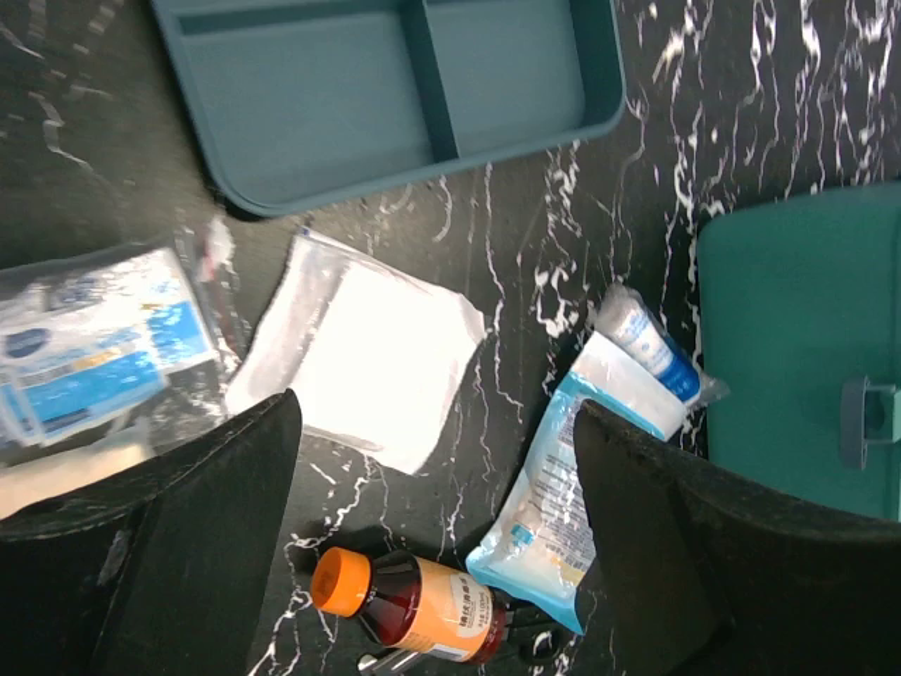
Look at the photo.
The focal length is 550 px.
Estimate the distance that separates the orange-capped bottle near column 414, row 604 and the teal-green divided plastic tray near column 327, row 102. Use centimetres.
About 23.6 centimetres
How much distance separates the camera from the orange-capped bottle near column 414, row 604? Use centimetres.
About 26.0 centimetres
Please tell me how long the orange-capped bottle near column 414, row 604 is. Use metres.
About 0.104 metres
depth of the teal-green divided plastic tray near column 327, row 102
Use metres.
About 0.247 metres
